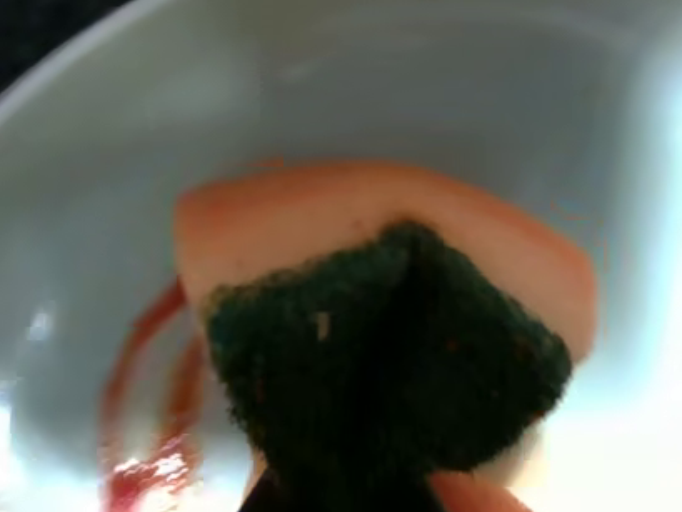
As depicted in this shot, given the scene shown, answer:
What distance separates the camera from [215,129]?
87 mm

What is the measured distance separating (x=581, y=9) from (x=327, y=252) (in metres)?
0.06

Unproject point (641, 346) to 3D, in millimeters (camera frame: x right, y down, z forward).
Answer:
(64, 19, 114)

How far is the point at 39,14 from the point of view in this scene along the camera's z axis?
71 mm

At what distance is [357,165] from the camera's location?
3.64 inches

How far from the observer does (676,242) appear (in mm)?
108

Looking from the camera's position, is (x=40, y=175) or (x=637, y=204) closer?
(x=40, y=175)

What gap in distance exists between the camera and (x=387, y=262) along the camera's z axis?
0.285 feet

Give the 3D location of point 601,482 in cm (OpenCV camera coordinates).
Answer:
(5.8, 5.1, 12.0)

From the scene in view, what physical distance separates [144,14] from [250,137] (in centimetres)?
2.4

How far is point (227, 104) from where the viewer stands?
0.09 m

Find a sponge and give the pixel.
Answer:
(387,354)

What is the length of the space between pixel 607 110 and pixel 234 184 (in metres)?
0.07

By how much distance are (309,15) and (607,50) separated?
0.05 m

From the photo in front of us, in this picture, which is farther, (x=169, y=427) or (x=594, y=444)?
(x=594, y=444)

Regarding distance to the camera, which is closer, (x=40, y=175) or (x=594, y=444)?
(x=40, y=175)

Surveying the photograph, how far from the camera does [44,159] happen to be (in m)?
0.08

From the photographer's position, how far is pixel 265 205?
0.09 meters
